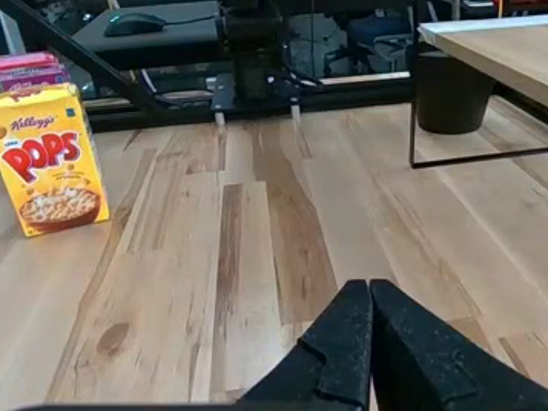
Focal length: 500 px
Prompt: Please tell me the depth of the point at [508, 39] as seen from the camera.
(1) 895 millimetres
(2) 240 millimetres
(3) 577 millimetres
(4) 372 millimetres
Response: (4) 372 millimetres

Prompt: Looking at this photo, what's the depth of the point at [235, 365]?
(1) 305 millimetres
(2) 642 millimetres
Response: (1) 305 millimetres

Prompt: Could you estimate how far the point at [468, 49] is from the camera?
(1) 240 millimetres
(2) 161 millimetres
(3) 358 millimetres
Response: (3) 358 millimetres

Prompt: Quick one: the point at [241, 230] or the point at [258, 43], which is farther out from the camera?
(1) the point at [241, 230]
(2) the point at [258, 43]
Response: (2) the point at [258, 43]

